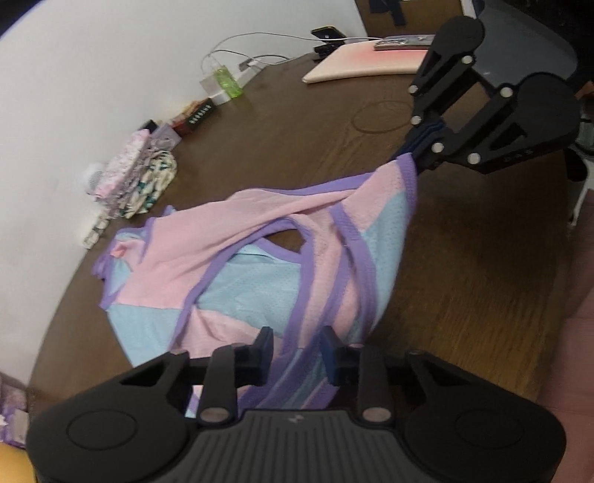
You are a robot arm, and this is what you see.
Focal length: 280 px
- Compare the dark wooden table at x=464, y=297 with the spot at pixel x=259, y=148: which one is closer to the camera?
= dark wooden table at x=464, y=297
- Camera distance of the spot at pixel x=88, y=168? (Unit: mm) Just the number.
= 458
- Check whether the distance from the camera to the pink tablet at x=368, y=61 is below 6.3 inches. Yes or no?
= no
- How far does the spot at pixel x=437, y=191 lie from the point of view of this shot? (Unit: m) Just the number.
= 0.183
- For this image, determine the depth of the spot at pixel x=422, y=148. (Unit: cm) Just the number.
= 14.9
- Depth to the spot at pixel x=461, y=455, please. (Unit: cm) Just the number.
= 3.8
